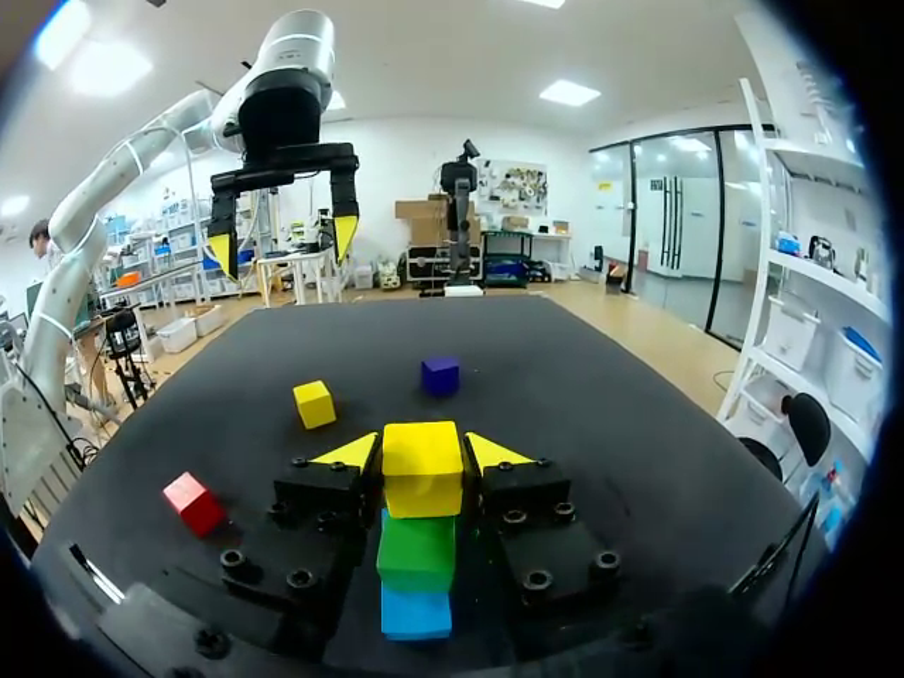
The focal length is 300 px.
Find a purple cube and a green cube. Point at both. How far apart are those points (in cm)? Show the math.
Purple cube: at (438, 370), depth ≈ 29.4 cm
Green cube: at (415, 558), depth ≈ 8.9 cm
Gap in the image plane ≈ 4.8 cm
Depth gap = 29.4 - 8.9 = 20.5 cm
Total distance = sqrt(gap in the image plane^2 + depth gap^2) = sqrt(4.8^2 + 20.5^2) = 21.1 cm
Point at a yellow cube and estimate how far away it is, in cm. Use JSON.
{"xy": [312, 396], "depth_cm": 24.9}
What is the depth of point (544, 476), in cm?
6.8
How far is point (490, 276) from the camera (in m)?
3.969
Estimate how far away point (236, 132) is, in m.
0.198
